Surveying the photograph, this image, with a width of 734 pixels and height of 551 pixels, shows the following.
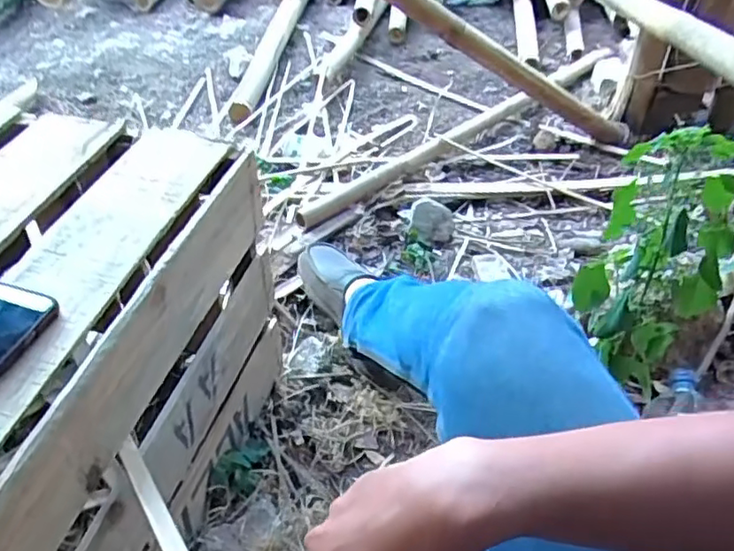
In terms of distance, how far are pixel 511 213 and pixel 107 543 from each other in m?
0.887

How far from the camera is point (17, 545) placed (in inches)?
15.08

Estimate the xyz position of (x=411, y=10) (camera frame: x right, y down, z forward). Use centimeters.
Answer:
(8.2, -48.1, 120.8)

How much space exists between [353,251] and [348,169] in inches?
9.61

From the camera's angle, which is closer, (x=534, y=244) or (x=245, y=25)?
(x=534, y=244)

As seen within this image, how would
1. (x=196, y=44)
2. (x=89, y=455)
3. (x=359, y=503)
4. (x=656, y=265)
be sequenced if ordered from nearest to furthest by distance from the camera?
(x=359, y=503) → (x=89, y=455) → (x=656, y=265) → (x=196, y=44)

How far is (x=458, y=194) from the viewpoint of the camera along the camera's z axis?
1174 mm

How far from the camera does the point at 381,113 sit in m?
1.467

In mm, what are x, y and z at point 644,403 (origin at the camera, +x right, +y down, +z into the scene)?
(359, 167, 788)

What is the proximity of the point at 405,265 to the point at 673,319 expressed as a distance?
17.49 inches

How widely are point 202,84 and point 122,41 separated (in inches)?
17.95

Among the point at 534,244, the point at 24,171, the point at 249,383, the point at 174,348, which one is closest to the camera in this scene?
the point at 174,348

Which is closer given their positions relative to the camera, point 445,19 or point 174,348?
point 174,348

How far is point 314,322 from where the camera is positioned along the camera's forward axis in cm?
94.1

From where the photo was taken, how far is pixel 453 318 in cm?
49.7

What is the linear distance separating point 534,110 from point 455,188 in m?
0.318

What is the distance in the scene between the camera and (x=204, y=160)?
62.5cm

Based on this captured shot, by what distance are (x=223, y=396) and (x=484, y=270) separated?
1.662 ft

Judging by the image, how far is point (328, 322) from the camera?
93.5 cm

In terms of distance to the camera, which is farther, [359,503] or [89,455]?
[89,455]

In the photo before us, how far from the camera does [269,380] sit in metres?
0.821

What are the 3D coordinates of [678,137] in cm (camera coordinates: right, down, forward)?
(30.9, -13.3, 63.5)

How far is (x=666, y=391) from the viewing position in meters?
0.772
